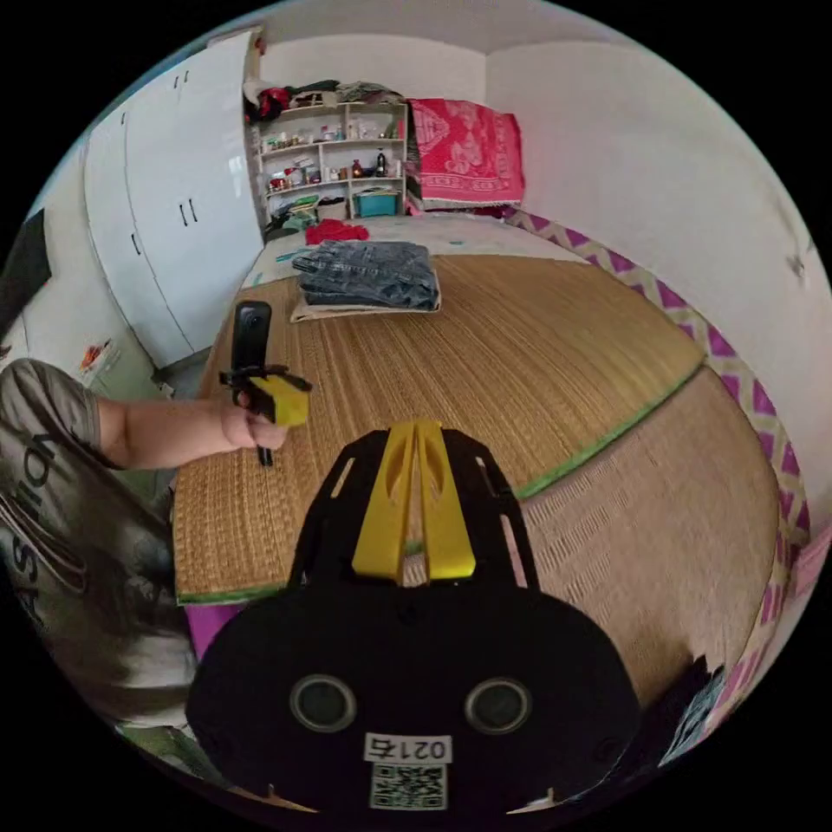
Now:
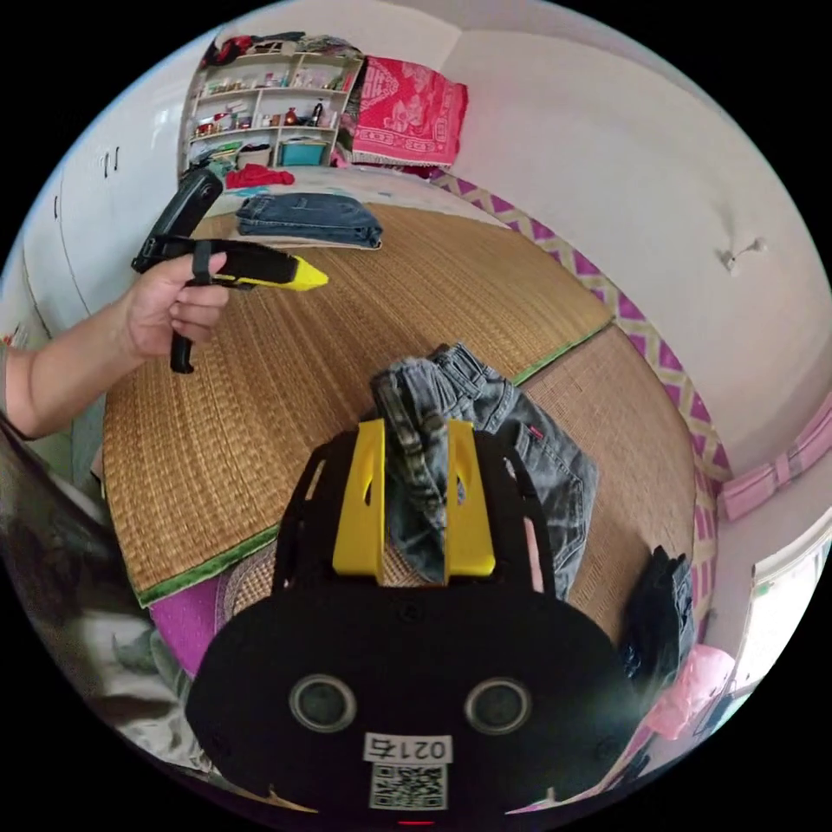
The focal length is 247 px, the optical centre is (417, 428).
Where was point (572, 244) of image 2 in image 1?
[654, 274]
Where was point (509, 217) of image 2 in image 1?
[587, 251]
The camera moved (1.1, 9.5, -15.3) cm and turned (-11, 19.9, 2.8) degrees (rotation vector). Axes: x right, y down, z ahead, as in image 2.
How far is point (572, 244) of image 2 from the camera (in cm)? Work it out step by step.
Match in image 1: (654, 274)
Lens distortion: too large to triangulate
Depth ≈ 168.1 cm
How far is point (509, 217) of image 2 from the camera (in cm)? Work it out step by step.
Match in image 1: (587, 251)
Lens distortion: too large to triangulate
Depth ≈ 196.4 cm
